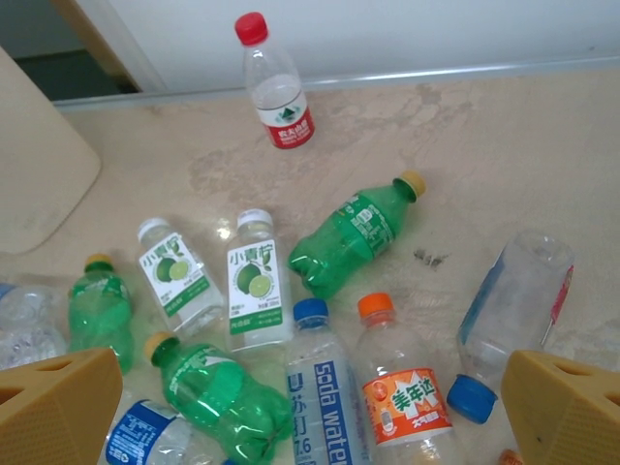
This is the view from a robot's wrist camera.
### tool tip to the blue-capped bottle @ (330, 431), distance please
Roughly 8.3 in.

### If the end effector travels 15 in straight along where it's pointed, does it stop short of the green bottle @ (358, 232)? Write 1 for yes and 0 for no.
0

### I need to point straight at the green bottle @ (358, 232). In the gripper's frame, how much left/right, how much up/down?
1.7 in right; 3.5 in down.

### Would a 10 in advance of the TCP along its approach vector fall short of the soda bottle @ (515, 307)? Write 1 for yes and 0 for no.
0

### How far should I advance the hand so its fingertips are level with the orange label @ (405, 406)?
Roughly 4.5 in.

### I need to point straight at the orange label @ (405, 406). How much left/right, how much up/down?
2.6 in right; 6.2 in down.

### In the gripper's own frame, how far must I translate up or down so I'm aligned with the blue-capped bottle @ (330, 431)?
7.0 in down.

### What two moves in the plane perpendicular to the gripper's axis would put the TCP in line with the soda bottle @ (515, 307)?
6.2 in right; 4.4 in down.

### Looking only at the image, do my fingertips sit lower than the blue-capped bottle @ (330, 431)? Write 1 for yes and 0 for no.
0.

